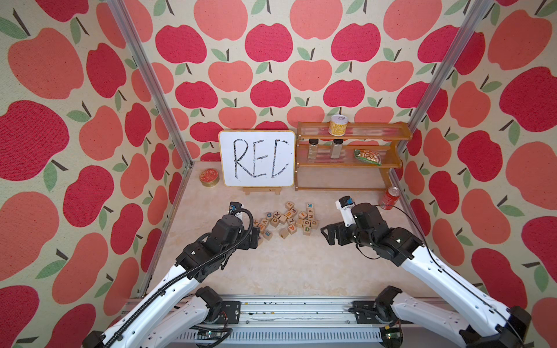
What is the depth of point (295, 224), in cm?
95.4
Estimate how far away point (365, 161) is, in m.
0.980
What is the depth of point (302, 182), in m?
1.135
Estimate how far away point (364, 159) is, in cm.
97.4
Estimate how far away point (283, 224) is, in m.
0.976
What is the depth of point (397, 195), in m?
0.949
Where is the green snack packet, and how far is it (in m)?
(373, 157), 0.961 m
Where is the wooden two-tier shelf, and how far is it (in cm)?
(365, 158), 97.2 cm
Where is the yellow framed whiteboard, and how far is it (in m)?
(251, 158), 0.993 m
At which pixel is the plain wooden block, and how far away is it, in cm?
(284, 232), 94.4 cm
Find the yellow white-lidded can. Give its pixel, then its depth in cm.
(336, 129), 90.3 cm
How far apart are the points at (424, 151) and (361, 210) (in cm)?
67.1
